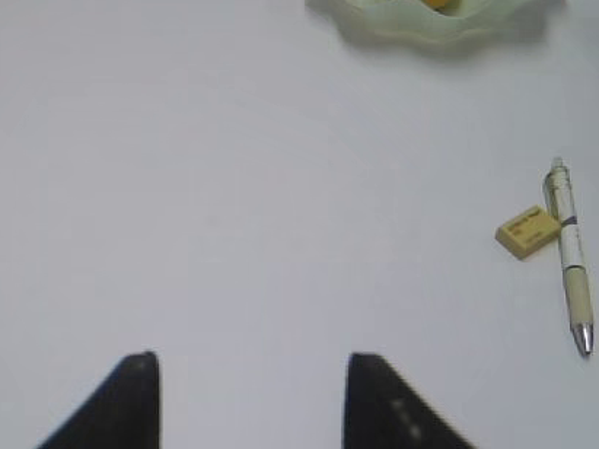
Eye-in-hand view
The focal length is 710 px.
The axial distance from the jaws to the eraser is 298 millimetres.
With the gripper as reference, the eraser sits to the right.
